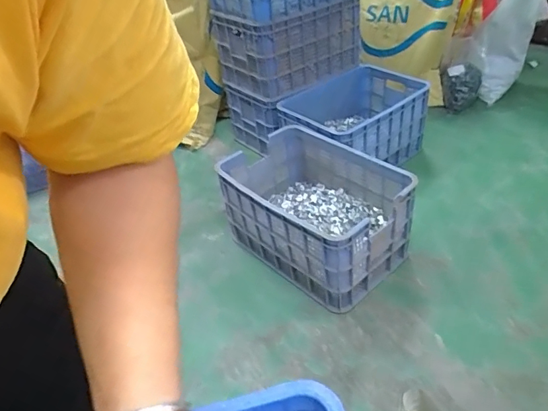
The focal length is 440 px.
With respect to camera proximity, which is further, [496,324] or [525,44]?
[525,44]

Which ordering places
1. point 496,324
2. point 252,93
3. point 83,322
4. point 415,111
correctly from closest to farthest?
point 83,322 < point 496,324 < point 415,111 < point 252,93

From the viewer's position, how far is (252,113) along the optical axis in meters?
1.841

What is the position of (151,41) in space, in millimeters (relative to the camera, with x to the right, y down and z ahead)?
(-62, -83, 229)

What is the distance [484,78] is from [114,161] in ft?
6.389

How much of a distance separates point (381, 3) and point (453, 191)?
42.53 inches

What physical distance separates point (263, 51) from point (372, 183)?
73.4cm

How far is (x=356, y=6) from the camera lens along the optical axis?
1.813m

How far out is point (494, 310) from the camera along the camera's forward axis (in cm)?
112.5

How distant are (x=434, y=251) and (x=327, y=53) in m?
0.927

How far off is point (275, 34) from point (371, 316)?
1.092m

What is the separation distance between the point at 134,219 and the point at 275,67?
155.6 cm

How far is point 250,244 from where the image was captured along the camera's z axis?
1.389 meters

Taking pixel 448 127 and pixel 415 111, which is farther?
pixel 448 127

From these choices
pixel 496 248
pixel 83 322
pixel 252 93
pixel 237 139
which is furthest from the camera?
pixel 237 139

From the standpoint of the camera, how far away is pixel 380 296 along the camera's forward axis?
4.113 feet

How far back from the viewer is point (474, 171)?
61.50 inches

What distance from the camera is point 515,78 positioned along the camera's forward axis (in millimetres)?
1851

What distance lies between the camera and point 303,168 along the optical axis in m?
1.542

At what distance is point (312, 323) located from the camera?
3.848 ft

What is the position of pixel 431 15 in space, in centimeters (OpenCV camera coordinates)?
(68.0, -82.0, 187.6)

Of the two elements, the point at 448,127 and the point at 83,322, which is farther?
the point at 448,127

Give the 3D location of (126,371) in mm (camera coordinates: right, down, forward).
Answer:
(-82, 92, 252)
